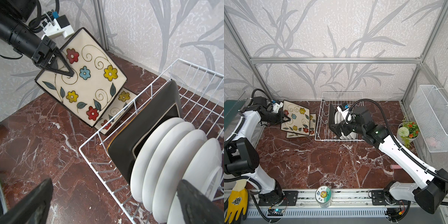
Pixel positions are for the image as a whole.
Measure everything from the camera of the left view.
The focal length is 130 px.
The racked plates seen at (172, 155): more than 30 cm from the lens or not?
no
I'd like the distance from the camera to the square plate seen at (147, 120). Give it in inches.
Close to 9.0 in.
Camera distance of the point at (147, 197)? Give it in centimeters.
Roughly 22.3 cm from the viewpoint.
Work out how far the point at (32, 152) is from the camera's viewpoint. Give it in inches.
Roughly 17.9 in from the viewpoint.
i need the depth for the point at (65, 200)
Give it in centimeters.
That's 35.7 cm.
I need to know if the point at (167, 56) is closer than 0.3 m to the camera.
no
